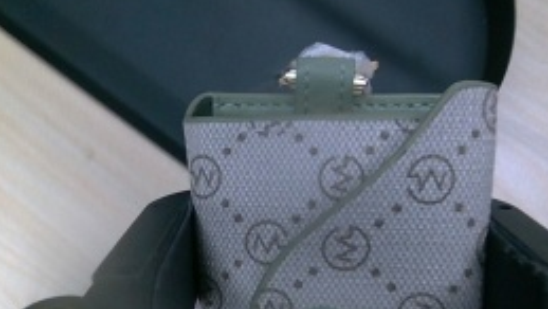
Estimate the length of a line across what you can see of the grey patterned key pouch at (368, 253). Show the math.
Real size: about 4.7 cm
Edge pixels: (199, 253), (481, 253)
Apparent size = 481 - 199 = 282 px
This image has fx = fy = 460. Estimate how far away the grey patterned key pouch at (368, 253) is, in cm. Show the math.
Distance = focal length * real size / apparent size = 460 * 4.7 / 282 = 7.7 cm
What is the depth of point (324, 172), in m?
0.07
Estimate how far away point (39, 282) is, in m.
0.23
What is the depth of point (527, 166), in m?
0.20
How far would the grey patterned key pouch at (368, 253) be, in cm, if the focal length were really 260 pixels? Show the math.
Distance = focal length * real size / apparent size = 260 * 4.7 / 282 = 4.3 cm
